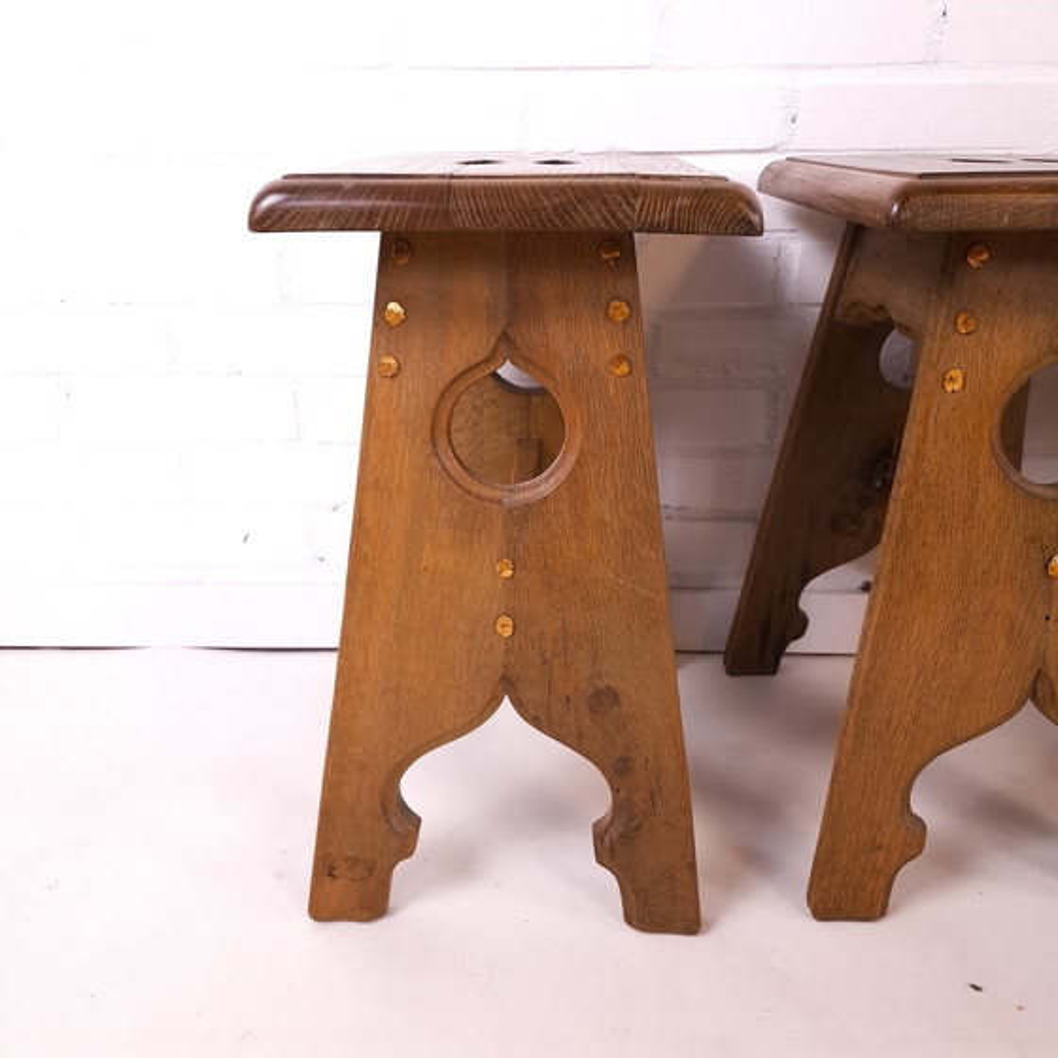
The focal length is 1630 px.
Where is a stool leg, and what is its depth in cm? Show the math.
Location: (605, 577)
Edge pixels: (565, 237), (645, 928)
Size in pixels = √((645 − 565)² + (928 − 237)²) = 696 px
Physical size ≈ 42.2 cm
Distance = focal length × physical size ÷ size in pixels = 1630 × 42.2 ÷ 696 = 98.8 cm
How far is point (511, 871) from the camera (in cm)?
111.4
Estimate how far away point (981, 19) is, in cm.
121.5
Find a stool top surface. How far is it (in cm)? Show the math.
Location: (511, 195)
Edge pixels: (254, 199), (756, 199)
Size in pixels = 756 − 254 = 502 px
Physical size ≈ 27.5 cm
Distance = focal length × physical size ÷ size in pixels = 1630 × 27.5 ÷ 502 = 89.3 cm
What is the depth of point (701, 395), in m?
1.345
